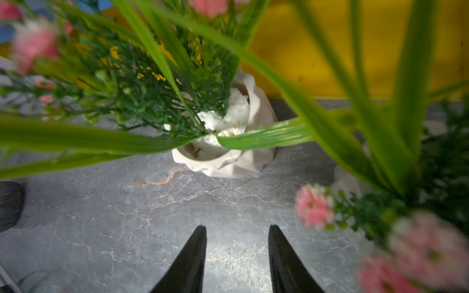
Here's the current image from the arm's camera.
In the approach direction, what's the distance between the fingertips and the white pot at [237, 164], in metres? About 0.043 m.
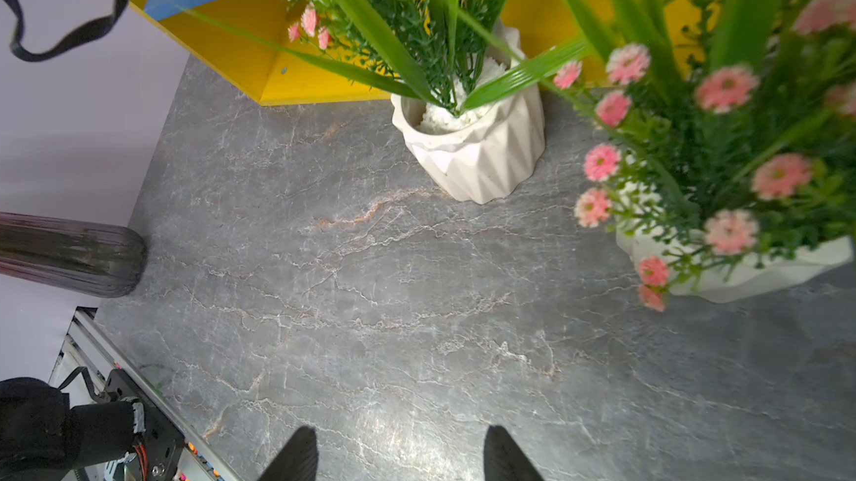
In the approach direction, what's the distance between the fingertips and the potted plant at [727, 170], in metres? About 0.038 m.
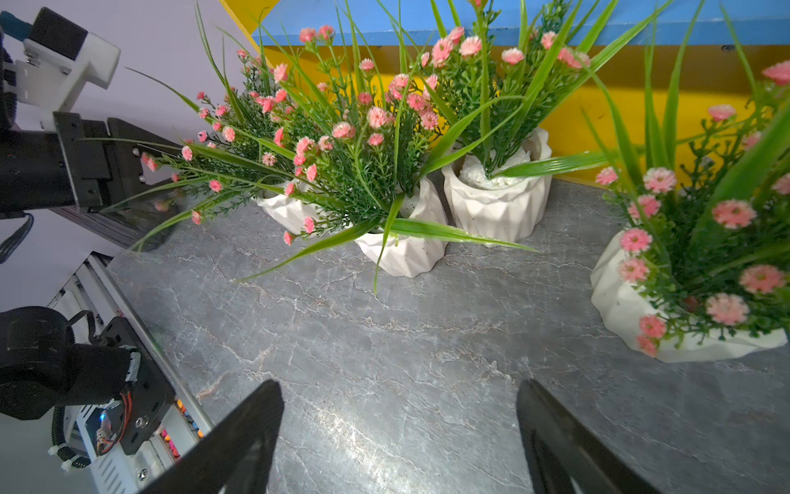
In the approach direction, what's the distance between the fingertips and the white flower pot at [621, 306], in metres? About 0.085 m.
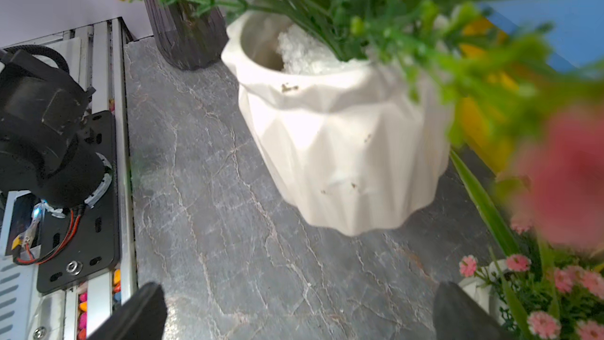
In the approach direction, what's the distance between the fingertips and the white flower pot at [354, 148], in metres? About 0.033 m.
